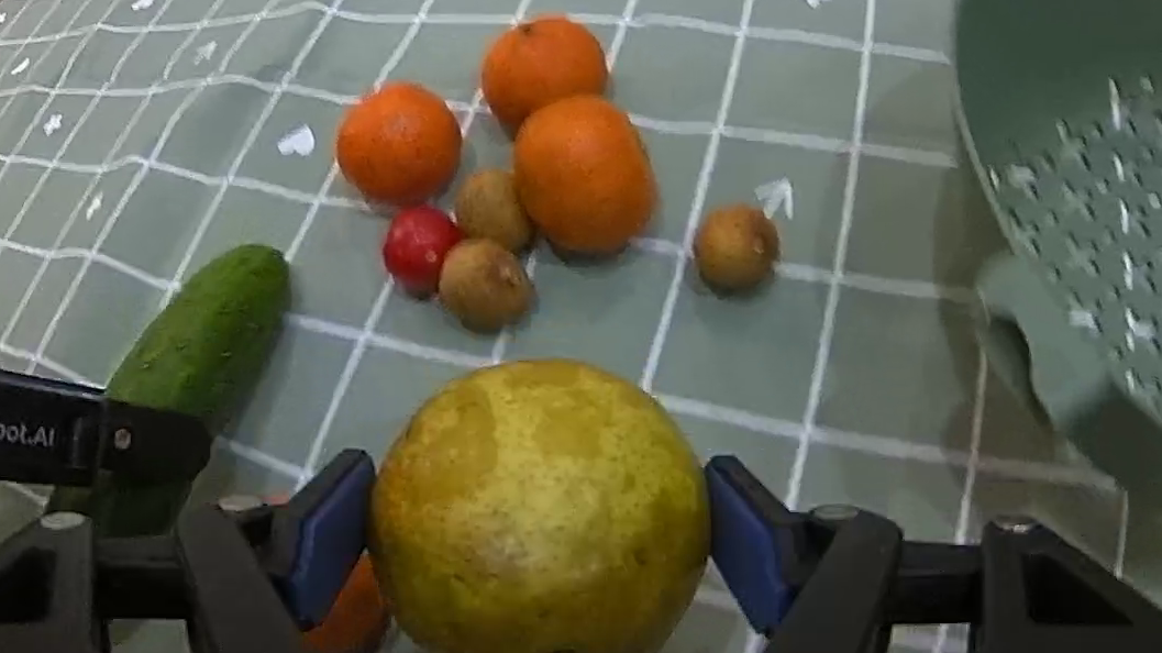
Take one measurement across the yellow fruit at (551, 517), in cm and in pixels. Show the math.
Physical size ≈ 5.0 cm
Opposite edges: (372, 517), (708, 517)
Apparent size = 708 - 372 = 336 px
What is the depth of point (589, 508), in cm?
11.0
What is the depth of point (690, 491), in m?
0.12
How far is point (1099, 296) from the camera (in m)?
0.21
